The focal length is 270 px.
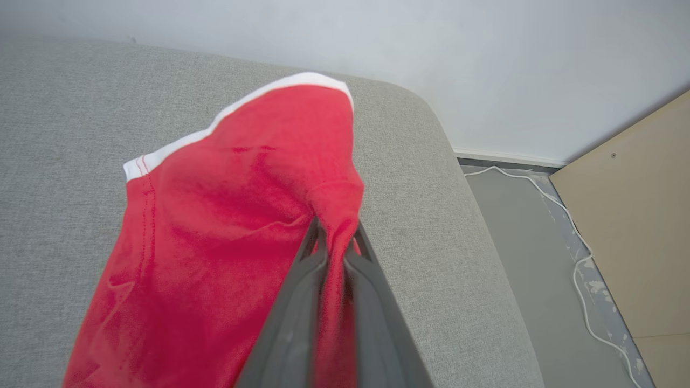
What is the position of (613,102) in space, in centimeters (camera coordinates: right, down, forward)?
(75.5, -25.0, 70.5)

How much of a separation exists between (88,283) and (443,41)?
57.8 centimetres

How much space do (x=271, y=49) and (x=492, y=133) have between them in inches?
25.02

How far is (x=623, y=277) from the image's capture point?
71.8cm

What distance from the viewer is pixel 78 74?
23.4 centimetres

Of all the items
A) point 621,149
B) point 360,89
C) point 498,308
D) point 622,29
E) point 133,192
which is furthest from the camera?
point 621,149

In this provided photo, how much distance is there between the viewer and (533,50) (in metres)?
0.526

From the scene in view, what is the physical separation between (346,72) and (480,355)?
1.579 feet

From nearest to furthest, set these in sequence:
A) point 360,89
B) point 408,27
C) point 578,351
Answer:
point 360,89 < point 408,27 < point 578,351

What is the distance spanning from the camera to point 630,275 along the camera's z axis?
2.289 ft

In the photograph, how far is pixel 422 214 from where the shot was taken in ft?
0.914

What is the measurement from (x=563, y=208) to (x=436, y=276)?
928 millimetres

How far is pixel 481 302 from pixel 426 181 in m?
0.136

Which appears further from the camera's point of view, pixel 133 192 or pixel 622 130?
pixel 622 130

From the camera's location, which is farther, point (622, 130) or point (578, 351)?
point (622, 130)

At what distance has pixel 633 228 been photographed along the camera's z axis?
27.83 inches

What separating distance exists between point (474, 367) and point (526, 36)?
58.0cm

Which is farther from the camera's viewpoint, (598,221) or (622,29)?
(598,221)

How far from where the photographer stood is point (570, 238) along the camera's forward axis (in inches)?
32.24

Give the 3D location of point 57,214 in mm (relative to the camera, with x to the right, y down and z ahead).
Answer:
(-193, 15, 170)

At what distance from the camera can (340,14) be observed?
1.361 ft

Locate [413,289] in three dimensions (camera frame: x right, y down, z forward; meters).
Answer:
(0.062, 0.086, 0.232)

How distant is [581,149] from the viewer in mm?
912
